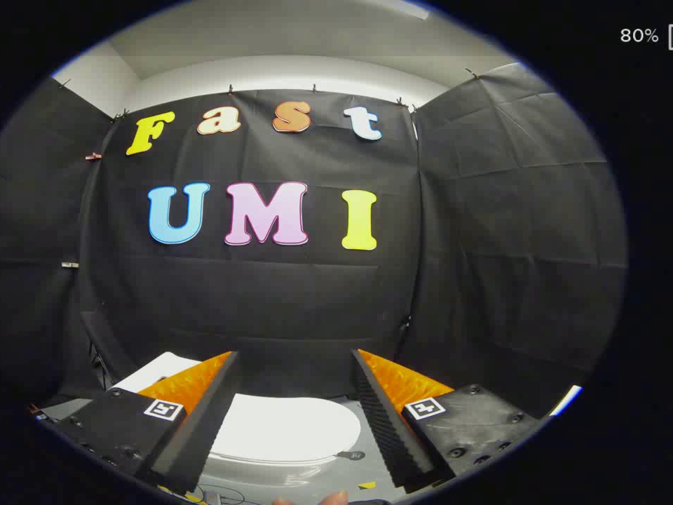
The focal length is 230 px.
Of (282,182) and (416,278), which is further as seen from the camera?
(416,278)

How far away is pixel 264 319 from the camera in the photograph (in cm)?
97.4

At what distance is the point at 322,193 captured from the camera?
1037mm

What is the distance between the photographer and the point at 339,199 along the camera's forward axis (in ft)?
3.465

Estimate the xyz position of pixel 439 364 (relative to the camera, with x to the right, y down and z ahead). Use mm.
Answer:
(565, 649, 944)

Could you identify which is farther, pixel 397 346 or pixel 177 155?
pixel 397 346

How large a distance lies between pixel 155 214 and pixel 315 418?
1248 millimetres

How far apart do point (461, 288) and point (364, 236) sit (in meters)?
0.558

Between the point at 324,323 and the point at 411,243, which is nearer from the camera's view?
the point at 324,323

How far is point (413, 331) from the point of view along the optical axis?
1130 millimetres

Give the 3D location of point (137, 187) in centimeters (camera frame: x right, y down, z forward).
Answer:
(-102.7, -41.5, 79.3)

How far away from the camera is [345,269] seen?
3.476 ft

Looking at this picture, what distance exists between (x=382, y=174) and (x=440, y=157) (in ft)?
1.206

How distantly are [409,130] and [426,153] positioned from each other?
235mm

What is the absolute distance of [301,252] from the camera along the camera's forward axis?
1012 millimetres

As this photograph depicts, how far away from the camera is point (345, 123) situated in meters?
1.072

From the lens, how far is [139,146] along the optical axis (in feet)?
2.536

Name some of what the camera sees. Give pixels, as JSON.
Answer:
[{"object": "white toilet lid", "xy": [284, 426]}]
